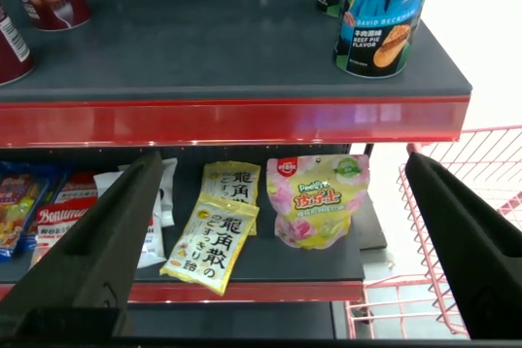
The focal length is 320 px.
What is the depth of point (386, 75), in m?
0.283
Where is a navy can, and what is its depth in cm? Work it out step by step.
Position in the image: (379, 18)
Opposite edges: (339, 29), (412, 40)
Size in pixels = sqrt((412 - 339)^2 + (40 - 29)^2) = 74 px
Actual size: about 6.1 cm
Depth = focal length * actual size / size in pixels = 320 * 6.1 / 74 = 26.4 cm
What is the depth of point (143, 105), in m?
0.270
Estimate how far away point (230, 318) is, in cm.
99.7
